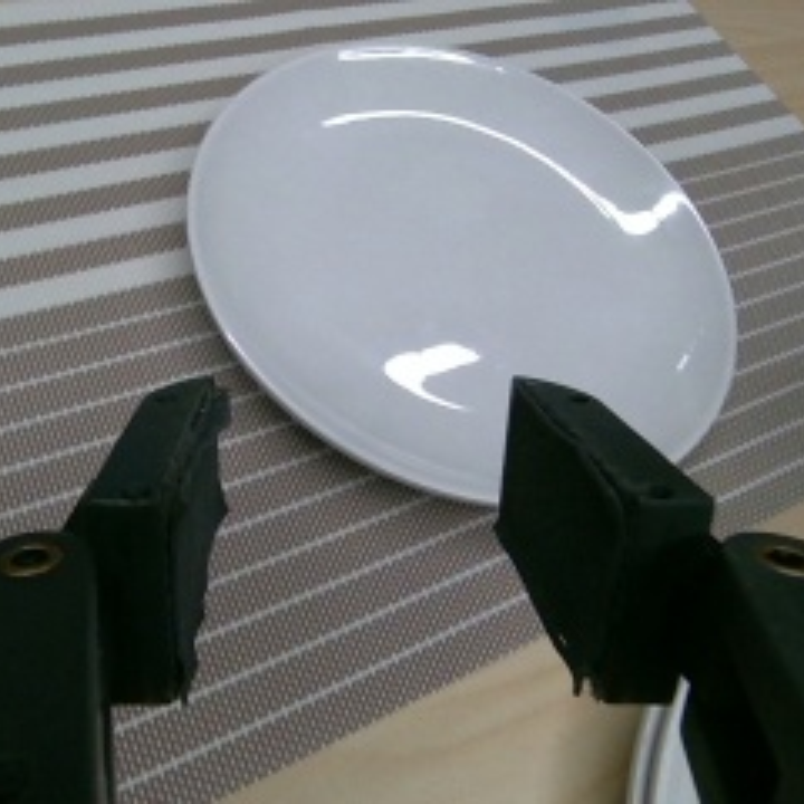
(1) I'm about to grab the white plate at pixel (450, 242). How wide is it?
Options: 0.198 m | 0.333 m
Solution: 0.198 m
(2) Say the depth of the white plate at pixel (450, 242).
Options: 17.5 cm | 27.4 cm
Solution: 27.4 cm
